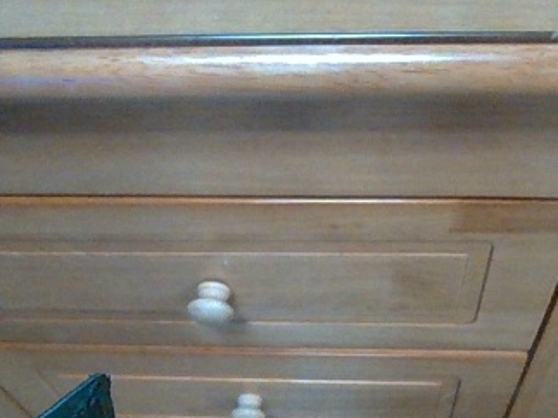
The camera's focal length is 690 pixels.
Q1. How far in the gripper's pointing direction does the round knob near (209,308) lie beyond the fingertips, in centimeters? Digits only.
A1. 22

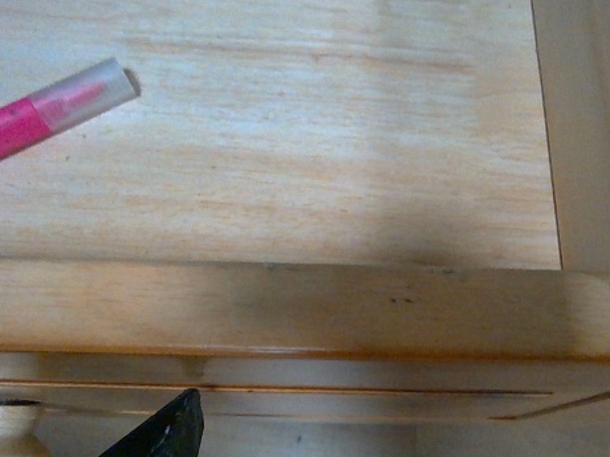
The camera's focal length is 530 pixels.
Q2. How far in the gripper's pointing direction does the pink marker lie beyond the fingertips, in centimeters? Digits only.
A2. 13

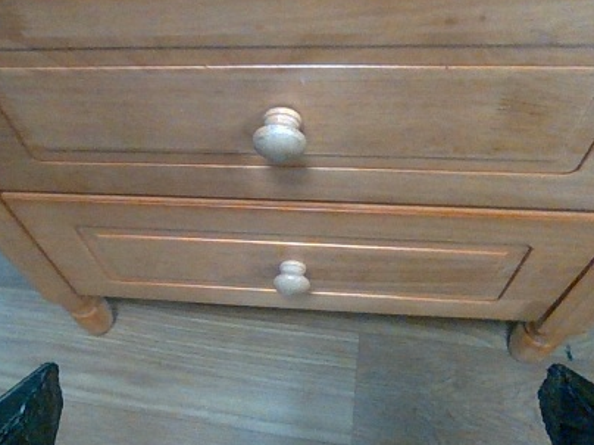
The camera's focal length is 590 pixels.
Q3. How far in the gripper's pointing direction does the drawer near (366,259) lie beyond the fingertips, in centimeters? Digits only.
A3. 26

